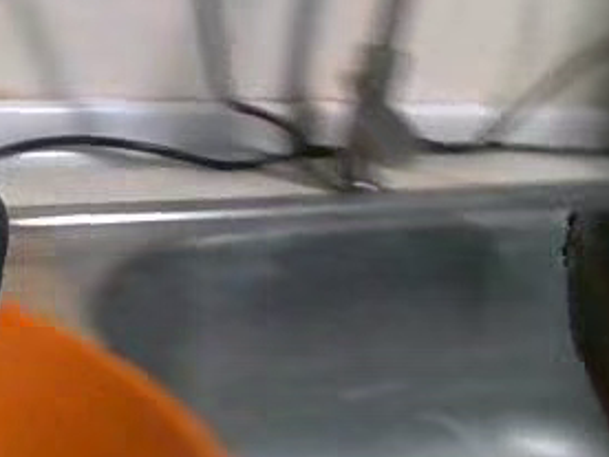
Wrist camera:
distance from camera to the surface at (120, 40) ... 50 centimetres
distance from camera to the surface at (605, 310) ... 10 centimetres
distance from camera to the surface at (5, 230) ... 10 centimetres
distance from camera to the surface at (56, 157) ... 49 centimetres
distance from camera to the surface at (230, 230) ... 47 centimetres
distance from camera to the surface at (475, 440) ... 63 centimetres
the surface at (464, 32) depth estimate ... 64 centimetres
